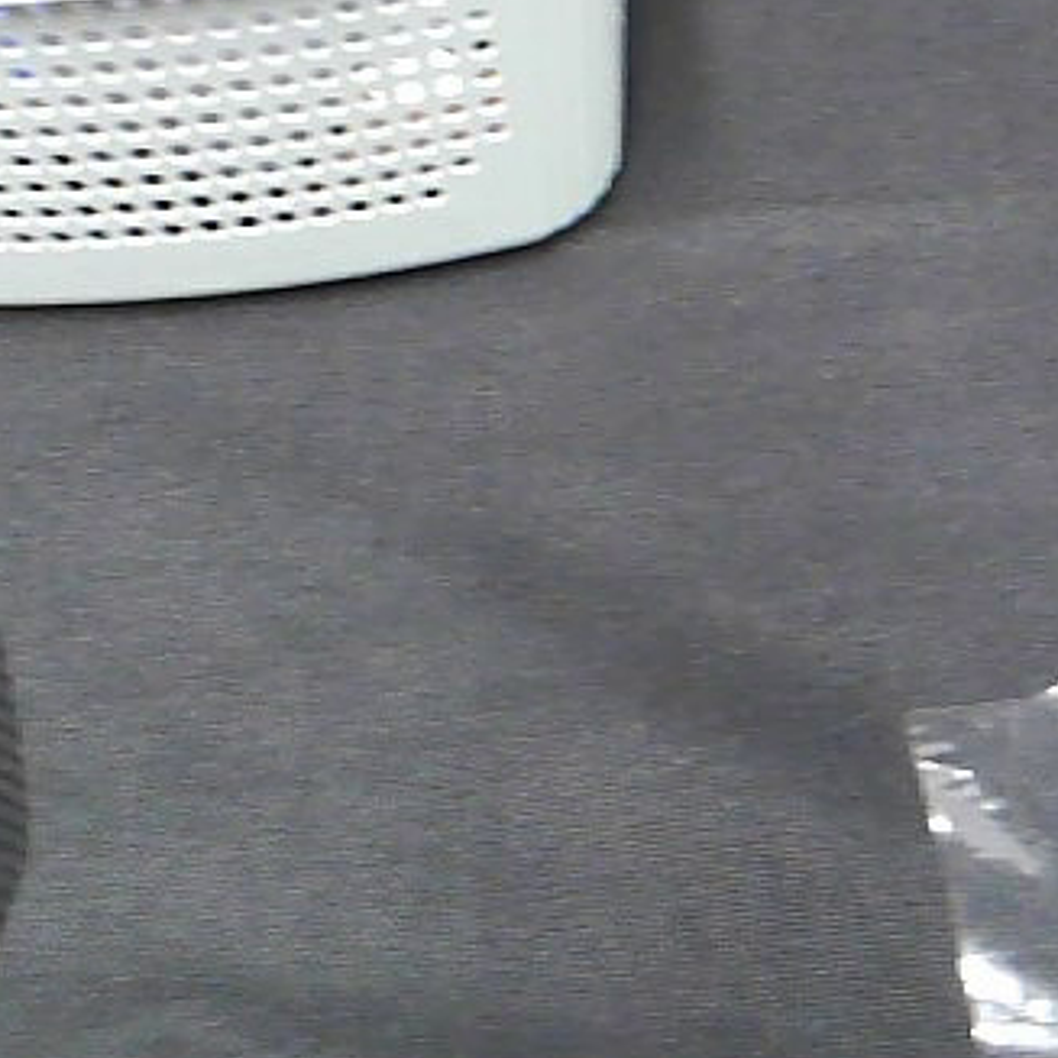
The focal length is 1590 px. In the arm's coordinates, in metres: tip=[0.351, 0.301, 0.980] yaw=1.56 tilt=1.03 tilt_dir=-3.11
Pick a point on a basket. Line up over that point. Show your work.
Basket: at (208, 92)
Where the gripper would land: below the picture
Error right in the picture ≈ -0.122 m
Error up in the picture ≈ 0.249 m
Picture right, in the arm's axes = (cos(yaw), sin(yaw)) = (cos(1.56), sin(1.56)) = (0.011, 1.000)
Picture up, in the arm's axes = (-sin(yaw), cos(yaw)) = (-1.000, 0.011)
Move = error right × picture right + error up × picture up = -0.122 × (0.011, 1.000) + 0.249 × (-1.000, 0.011) = (-0.250, -0.119) m
New position = tip + move = (0.351, 0.301) + (-0.250, -0.119) = (0.101, 0.182) m
Length of the move = √((-0.250)² + (-0.119)²) = 0.277 m
Already lined up (within 0.02 m)? 0.277 ≥ 0.02, so no
